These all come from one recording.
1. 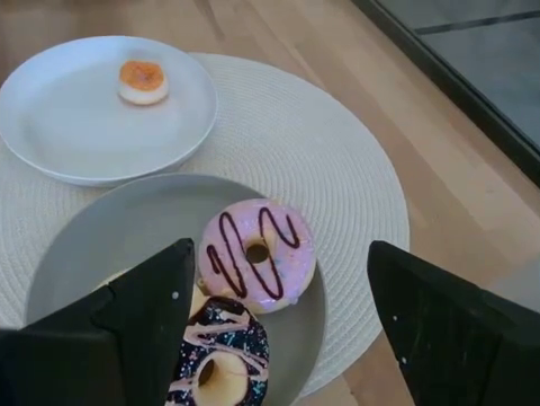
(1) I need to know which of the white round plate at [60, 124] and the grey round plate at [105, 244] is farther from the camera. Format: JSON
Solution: {"answer": "white round plate"}
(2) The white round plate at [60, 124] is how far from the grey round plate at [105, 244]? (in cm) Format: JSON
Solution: {"answer_cm": 14}
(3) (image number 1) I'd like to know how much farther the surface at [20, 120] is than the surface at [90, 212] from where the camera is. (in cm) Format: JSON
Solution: {"answer_cm": 5}
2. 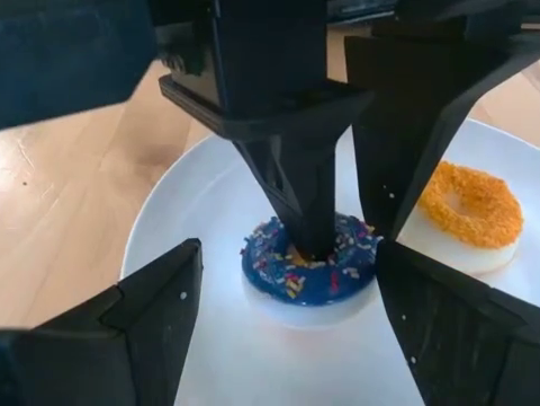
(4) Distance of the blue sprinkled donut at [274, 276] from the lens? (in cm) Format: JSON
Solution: {"answer_cm": 11}
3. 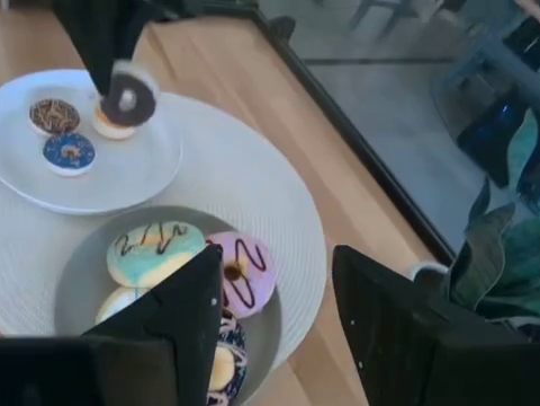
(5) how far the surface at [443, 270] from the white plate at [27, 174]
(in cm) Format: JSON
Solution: {"answer_cm": 43}
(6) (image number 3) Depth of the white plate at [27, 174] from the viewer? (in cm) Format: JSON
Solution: {"answer_cm": 33}
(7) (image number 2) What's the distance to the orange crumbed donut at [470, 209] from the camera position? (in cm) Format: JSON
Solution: {"answer_cm": 15}
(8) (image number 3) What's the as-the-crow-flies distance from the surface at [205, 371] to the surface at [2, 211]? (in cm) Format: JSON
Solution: {"answer_cm": 32}
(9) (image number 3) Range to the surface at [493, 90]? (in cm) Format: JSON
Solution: {"answer_cm": 260}
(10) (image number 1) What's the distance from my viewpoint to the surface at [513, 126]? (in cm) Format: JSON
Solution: {"answer_cm": 41}
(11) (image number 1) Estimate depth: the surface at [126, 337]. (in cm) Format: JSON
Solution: {"answer_cm": 6}
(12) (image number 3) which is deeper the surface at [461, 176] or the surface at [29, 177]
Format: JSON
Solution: {"answer": "surface at [461, 176]"}
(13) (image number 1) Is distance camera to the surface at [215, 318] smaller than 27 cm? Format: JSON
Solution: {"answer": true}
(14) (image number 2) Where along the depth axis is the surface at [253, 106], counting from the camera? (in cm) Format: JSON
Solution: {"answer_cm": 7}
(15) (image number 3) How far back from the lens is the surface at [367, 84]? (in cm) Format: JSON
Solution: {"answer_cm": 272}
